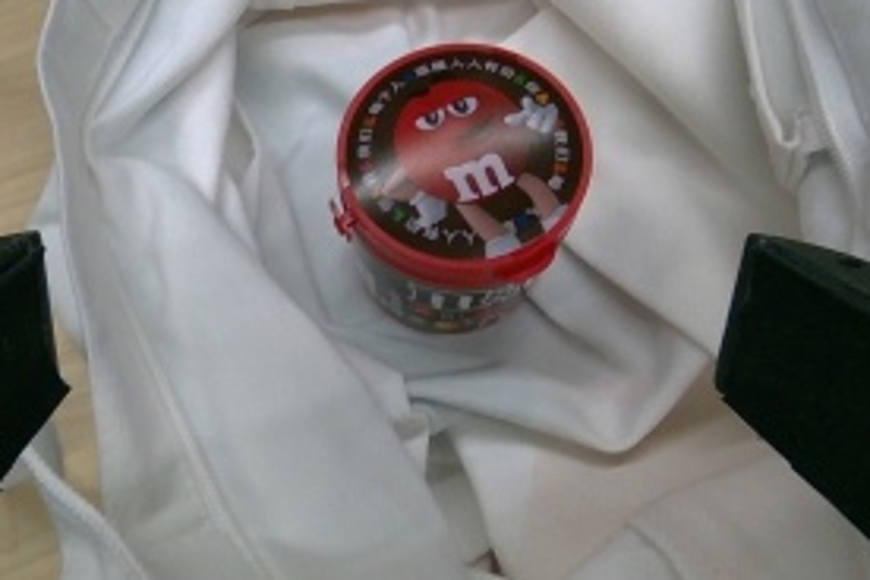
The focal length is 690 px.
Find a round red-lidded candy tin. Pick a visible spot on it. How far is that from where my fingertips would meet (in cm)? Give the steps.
Where the fingertips would meet: pixel (398, 267), depth ≈ 11.2 cm
Round red-lidded candy tin: pixel (464, 146), depth ≈ 17.1 cm
Ahead = object depth - fingertip depth = 17.1 - 11.2 = 5.9 cm
Right of the fingertips ≈ 2.2 cm
Down from the fingertips ≈ -2.9 cm
Straight-line distance = √(ahead² + right² + down²) = √(5.9² + 2.2² + (-2.9)²) = 6.9 cm
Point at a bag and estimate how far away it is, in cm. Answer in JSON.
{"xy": [376, 477], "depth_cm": 16.5}
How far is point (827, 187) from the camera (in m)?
0.177
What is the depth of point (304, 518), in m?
0.159
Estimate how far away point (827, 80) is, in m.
0.178
